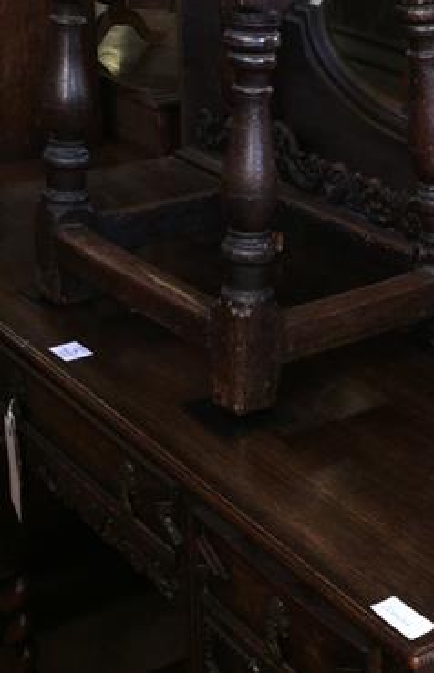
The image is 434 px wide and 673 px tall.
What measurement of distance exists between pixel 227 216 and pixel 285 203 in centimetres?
53

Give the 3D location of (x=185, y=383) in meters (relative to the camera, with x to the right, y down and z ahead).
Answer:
(-0.03, 0.05, 1.51)

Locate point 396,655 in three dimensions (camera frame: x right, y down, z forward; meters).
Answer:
(0.14, 0.25, 1.09)

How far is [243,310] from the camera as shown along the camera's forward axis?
4.50 ft

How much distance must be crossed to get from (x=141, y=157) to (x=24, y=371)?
0.78m

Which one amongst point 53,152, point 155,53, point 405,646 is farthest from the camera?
point 155,53

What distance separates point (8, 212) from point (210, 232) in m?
0.34

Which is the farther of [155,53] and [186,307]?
[155,53]

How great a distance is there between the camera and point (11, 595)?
2.01m

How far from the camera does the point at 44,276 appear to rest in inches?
67.6

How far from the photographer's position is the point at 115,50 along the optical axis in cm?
264

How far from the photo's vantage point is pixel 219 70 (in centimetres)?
203

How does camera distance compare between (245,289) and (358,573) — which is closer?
(358,573)

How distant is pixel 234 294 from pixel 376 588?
1.18 ft

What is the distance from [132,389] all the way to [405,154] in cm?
53

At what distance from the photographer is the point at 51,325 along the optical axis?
1658 mm

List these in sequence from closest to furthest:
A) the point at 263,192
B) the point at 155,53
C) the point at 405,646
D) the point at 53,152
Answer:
1. the point at 405,646
2. the point at 263,192
3. the point at 53,152
4. the point at 155,53

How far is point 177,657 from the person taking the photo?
8.20 ft

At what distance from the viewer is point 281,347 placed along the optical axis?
1414 millimetres

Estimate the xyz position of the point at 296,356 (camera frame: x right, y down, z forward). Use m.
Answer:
(0.08, 0.02, 1.43)

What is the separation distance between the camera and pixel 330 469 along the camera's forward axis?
1.33 meters

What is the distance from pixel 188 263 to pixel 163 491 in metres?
0.45

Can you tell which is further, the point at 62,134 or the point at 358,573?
the point at 62,134
